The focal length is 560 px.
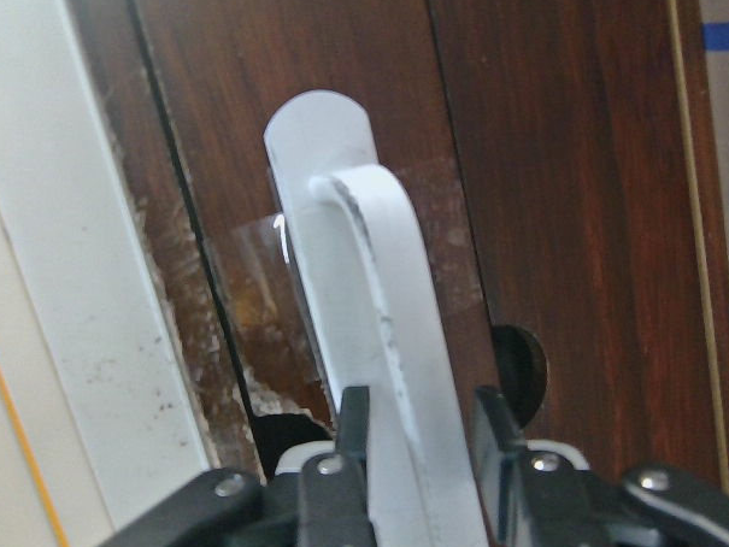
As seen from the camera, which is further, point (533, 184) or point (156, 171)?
point (533, 184)

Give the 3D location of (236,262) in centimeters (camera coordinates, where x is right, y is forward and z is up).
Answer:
(-3.3, 14.9, 0.3)

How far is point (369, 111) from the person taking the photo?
0.16m

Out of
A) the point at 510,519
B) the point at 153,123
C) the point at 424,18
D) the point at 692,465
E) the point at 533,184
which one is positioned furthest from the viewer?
the point at 692,465

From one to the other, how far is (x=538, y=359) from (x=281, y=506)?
11.5 centimetres

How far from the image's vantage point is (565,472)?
4.14 inches

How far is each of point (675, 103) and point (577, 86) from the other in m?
0.04

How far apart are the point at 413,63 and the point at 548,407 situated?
123 mm

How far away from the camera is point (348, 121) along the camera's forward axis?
0.15 meters

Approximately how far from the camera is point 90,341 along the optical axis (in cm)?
14.3

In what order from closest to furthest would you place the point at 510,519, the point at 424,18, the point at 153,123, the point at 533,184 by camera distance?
the point at 510,519 → the point at 153,123 → the point at 424,18 → the point at 533,184

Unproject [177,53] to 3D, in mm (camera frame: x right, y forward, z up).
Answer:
(-46, 140, 54)

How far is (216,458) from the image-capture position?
152 mm

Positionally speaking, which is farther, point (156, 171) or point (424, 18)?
point (424, 18)

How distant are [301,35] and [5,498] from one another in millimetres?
139

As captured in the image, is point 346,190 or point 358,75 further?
point 358,75

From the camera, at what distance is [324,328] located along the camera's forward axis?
153mm

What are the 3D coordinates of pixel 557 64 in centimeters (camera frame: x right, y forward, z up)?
(6.3, 18.3, 6.8)

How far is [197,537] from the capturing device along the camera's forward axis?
0.09 metres

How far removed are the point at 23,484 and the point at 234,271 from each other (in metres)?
0.07

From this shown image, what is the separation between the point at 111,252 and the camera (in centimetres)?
14.2

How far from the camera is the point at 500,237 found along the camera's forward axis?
0.596 feet

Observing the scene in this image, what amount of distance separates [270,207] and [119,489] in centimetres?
8.4
